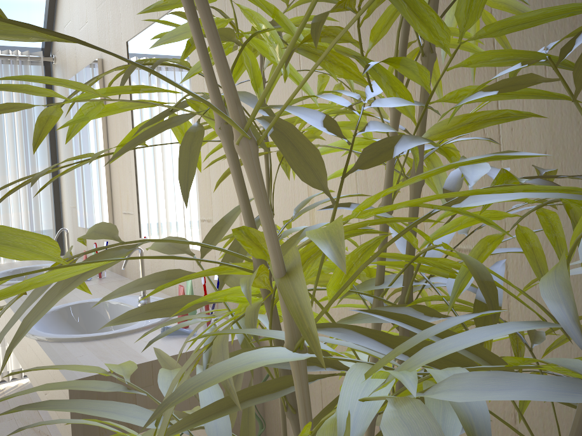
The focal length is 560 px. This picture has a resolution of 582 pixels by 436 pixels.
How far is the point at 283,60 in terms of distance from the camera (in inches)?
9.7

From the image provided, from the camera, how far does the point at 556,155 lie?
0.84 metres

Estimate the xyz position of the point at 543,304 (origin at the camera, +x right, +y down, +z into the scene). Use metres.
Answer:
(0.39, 0.13, 0.89)

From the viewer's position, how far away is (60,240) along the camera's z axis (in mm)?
3789

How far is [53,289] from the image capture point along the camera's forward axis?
1.17ft

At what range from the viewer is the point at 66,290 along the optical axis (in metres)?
0.35

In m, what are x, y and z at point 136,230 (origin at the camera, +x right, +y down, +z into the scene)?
(-0.69, 0.06, 2.51)

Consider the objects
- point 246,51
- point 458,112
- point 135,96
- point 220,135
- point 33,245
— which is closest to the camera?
point 33,245

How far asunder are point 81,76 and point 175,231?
1369 mm

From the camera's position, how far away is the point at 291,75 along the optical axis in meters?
0.45

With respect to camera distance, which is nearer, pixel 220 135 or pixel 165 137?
pixel 220 135

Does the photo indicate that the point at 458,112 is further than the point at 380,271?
Yes

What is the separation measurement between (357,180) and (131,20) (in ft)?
5.13

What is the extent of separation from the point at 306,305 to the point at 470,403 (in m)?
0.08

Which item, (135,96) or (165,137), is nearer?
(165,137)

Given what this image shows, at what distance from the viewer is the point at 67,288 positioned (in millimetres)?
351

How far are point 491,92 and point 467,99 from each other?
0.02 meters

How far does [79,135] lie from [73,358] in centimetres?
190

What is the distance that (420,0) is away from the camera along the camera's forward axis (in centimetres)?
31

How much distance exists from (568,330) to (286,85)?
1276mm

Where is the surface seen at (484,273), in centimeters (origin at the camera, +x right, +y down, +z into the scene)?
(12, 4, 36)

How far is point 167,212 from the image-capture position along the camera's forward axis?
2.19 m

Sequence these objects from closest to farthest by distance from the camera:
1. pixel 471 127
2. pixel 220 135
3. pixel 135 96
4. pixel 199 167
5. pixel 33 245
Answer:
pixel 33 245, pixel 220 135, pixel 471 127, pixel 199 167, pixel 135 96
